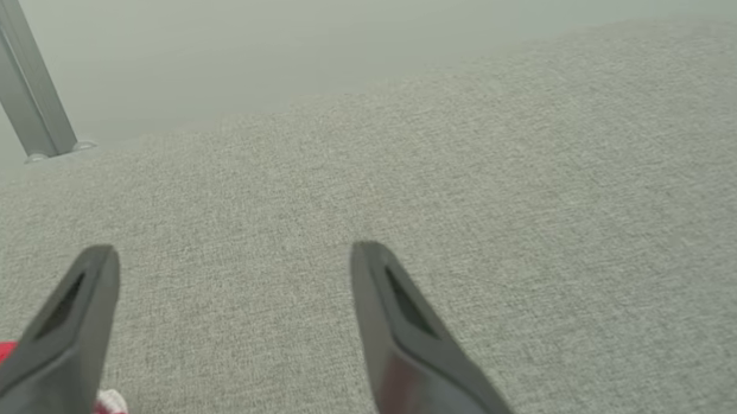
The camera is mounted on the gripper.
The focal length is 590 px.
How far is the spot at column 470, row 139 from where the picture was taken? 34.1 cm
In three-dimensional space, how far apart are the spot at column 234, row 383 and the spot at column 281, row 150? 17.4 cm
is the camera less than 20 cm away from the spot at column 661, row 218 no
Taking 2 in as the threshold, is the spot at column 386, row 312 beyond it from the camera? yes
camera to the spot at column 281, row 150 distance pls 35.5 cm
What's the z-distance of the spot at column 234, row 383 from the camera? 21.3 cm
